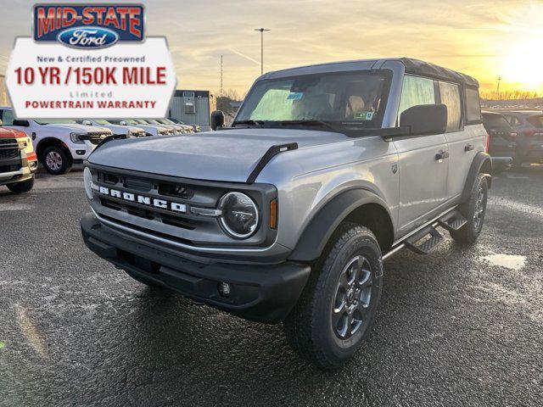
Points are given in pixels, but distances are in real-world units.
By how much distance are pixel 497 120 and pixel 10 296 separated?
12.1 meters

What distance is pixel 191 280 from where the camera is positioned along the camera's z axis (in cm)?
221

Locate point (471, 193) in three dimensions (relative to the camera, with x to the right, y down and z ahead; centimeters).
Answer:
(226, -11, 480)

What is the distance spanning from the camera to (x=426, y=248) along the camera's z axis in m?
3.71

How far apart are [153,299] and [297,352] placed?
157cm

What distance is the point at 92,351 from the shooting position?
2814mm

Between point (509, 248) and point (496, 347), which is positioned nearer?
point (496, 347)

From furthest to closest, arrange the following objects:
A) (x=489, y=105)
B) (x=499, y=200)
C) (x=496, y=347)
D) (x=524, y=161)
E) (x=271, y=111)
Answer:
1. (x=489, y=105)
2. (x=524, y=161)
3. (x=499, y=200)
4. (x=271, y=111)
5. (x=496, y=347)

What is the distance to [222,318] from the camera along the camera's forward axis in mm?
3271

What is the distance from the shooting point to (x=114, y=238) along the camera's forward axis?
2.73 meters

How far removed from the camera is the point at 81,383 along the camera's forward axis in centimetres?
247

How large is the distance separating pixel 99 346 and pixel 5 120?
10.6 metres

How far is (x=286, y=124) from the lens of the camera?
3510 millimetres

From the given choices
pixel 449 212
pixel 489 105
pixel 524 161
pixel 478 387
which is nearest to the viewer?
pixel 478 387

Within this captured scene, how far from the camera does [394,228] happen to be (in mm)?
3150

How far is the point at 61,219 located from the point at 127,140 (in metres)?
3.96

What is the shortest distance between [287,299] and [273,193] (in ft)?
1.78

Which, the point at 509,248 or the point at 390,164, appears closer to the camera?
the point at 390,164

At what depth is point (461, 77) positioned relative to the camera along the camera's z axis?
15.9 ft

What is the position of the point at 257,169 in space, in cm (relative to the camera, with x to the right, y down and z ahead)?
(-7, -17, 213)

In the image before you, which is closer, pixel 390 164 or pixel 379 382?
pixel 379 382

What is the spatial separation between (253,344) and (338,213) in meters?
1.17

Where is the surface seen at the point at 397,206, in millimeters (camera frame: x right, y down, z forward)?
(941, 22, 3160)
